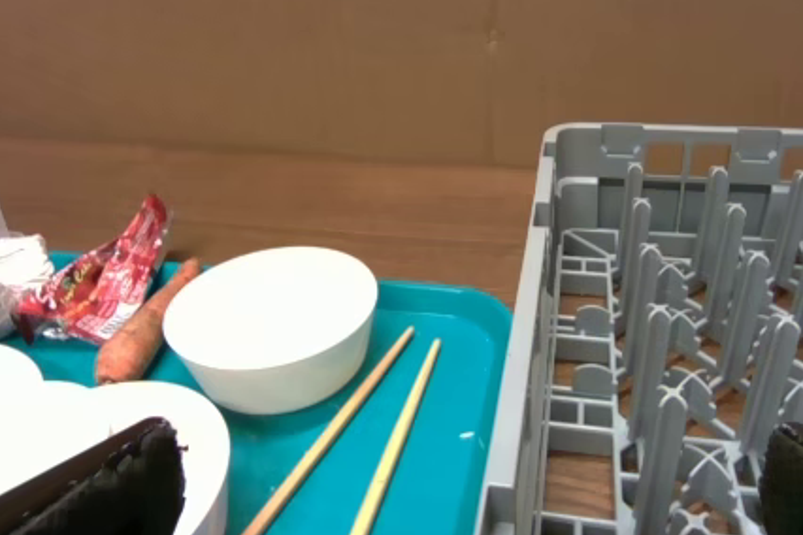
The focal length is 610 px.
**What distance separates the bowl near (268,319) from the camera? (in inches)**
15.2 inches

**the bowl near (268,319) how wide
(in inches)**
4.3 inches

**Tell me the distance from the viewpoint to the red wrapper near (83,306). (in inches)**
16.1 inches

